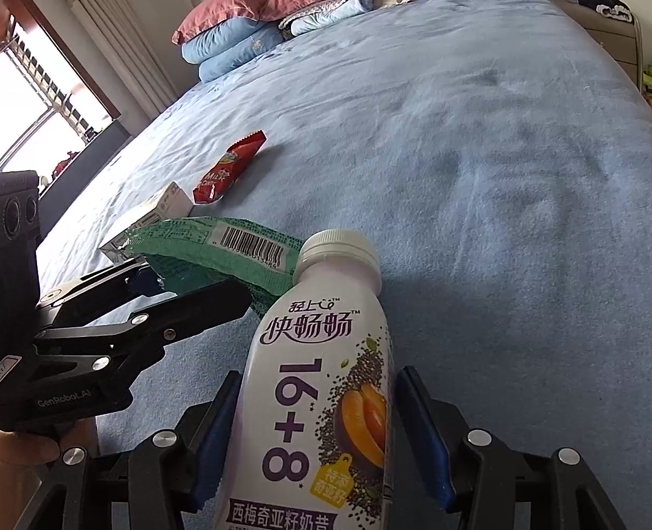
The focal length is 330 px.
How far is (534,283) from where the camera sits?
0.400 ft

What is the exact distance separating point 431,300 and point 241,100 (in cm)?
63.1

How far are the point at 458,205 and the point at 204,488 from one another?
0.17 meters

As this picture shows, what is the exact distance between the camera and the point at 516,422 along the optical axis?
0.299 feet

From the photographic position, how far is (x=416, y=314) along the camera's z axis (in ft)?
0.45

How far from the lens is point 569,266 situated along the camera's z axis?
11.9 cm

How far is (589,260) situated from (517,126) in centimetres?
13.0

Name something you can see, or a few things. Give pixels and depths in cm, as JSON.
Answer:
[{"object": "wrapper", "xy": [214, 252], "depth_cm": 14.1}]

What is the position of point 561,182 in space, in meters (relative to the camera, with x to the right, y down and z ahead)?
(0.138, -0.052, 0.150)

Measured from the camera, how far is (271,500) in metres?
0.06

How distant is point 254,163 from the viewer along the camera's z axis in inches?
12.72

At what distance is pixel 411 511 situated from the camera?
0.09m

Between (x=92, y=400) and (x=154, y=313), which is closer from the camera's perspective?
(x=92, y=400)

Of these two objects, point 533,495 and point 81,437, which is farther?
point 81,437

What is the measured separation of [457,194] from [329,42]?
2.482 feet

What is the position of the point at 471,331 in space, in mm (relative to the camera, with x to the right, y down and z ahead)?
(60, 26, 121)

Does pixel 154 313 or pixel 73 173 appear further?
pixel 73 173

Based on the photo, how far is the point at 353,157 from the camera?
246 millimetres
